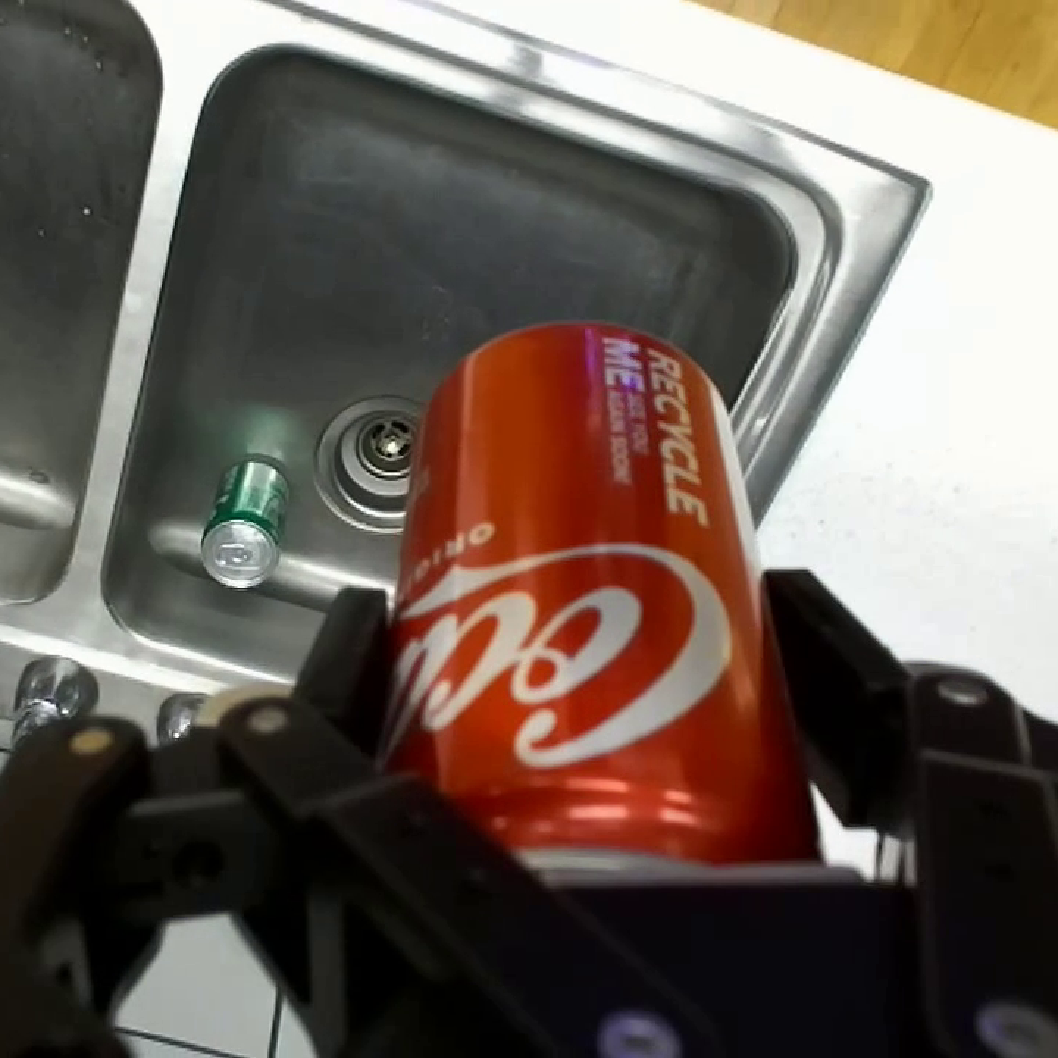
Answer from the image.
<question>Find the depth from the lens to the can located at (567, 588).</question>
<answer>13.8 centimetres</answer>
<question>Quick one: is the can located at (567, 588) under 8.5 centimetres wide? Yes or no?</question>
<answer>yes</answer>
